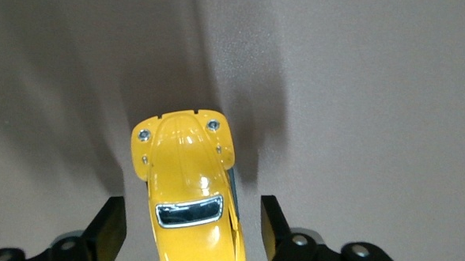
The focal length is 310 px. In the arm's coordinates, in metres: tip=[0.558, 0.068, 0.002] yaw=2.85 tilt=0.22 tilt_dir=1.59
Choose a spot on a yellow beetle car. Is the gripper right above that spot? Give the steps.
Yellow beetle car: at (190, 207)
Spot straight below the gripper: (193, 205)
Offset right in the image ≈ -0.002 m
Offset up in the image ≈ 0.016 m
Image right, in the arm's axes = (cos(yaw), sin(yaw)) = (cos(2.85), sin(2.85)) = (-0.958, 0.287)
Image up, in the arm's axes = (-sin(yaw), cos(yaw)) = (-0.287, -0.958)
Move = offset right × image right + offset up × image up = -0.002 × (-0.958, 0.287) + 0.016 × (-0.287, -0.958) = (-0.003, -0.016) m
Target = tip + move = (0.558, 0.068) + (-0.003, -0.016) = (0.555, 0.052) m
Distance to move = √((-0.003)² + (-0.016)²) = 0.016 m
Lined up (within 0.02 m)? 0.016 < 0.02, so yes
